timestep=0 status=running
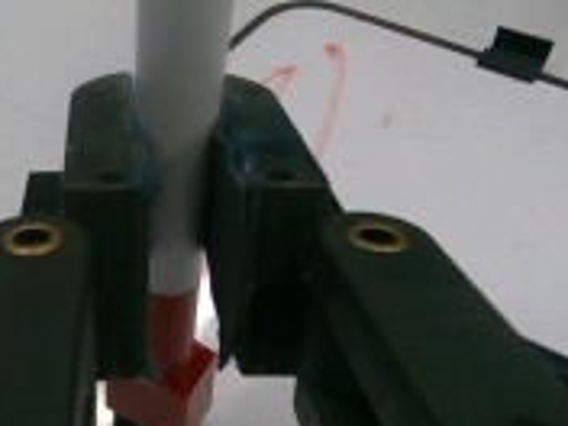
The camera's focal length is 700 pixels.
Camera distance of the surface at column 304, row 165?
about 87 millimeters
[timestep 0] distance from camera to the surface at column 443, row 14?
about 249 millimeters
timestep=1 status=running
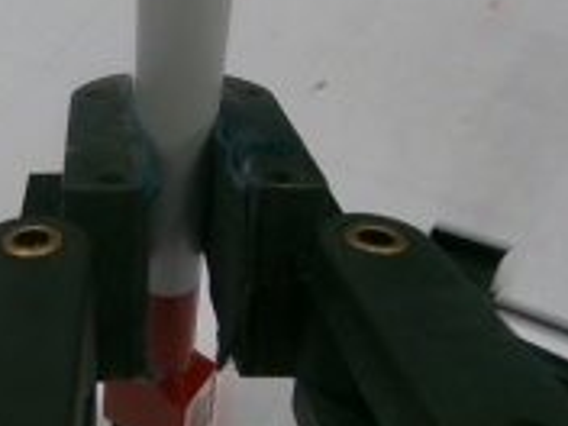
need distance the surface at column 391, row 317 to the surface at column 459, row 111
about 148 millimeters
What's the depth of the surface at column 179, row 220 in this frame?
about 97 millimeters
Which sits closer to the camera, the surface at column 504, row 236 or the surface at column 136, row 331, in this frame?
the surface at column 136, row 331
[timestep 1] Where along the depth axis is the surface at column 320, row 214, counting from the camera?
about 82 millimeters
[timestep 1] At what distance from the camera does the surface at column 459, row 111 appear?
about 203 millimeters
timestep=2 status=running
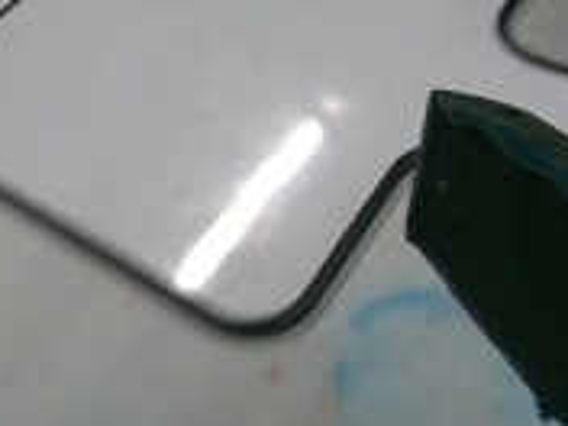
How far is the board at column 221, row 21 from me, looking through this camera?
about 246 millimeters
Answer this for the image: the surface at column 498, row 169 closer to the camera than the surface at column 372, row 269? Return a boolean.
true
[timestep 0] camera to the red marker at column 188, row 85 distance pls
about 89 millimeters
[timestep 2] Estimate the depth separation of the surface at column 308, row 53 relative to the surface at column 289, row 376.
about 61 millimeters
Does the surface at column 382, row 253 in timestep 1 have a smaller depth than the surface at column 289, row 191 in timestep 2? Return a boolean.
true
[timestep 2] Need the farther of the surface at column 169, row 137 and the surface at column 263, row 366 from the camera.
the surface at column 169, row 137
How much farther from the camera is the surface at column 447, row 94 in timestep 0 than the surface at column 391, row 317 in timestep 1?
147 millimeters
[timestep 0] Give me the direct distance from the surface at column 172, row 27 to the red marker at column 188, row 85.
about 8 millimeters
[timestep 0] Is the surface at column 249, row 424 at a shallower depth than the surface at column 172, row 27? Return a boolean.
false
